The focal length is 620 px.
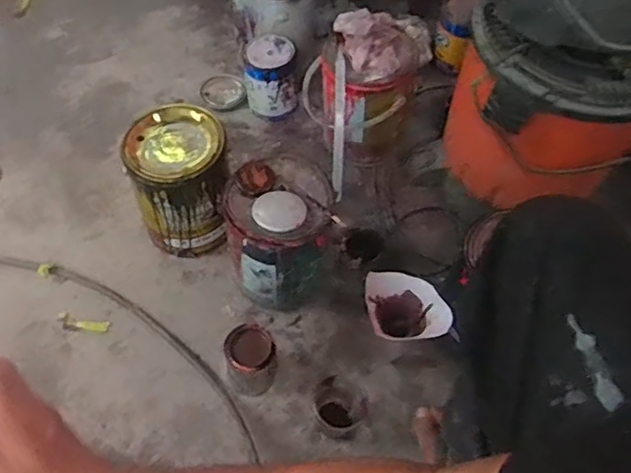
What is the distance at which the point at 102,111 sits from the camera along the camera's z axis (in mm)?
1241

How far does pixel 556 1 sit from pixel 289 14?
1.734 feet

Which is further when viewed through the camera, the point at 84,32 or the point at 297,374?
the point at 84,32

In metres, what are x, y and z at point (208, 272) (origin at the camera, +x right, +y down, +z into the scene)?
(-0.186, 0.062, 1.062)

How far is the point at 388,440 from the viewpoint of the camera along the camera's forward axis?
90.2 centimetres

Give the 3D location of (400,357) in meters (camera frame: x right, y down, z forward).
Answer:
(0.137, 0.195, 1.008)

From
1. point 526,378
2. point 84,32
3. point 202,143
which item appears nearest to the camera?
point 526,378

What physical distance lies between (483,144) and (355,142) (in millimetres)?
235

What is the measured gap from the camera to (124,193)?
1164 mm

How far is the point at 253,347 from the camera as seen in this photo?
2.857ft

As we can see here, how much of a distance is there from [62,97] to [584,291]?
41.75 inches

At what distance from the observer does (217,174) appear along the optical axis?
37.53 inches

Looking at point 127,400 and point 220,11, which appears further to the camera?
point 220,11

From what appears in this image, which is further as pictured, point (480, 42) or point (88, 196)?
point (88, 196)

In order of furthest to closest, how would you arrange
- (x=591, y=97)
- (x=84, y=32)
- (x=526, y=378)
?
(x=84, y=32), (x=591, y=97), (x=526, y=378)

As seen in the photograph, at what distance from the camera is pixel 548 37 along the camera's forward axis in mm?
831

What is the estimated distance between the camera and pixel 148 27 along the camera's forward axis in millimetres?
1346

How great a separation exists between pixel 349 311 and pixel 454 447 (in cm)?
30.9

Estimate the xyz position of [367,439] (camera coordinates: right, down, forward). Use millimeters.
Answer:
(78, 307, 945)

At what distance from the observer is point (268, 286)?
95.6 cm

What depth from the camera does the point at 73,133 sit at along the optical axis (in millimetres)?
1214

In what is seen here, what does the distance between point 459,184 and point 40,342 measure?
0.776 m

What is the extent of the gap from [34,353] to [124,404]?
18.8 cm
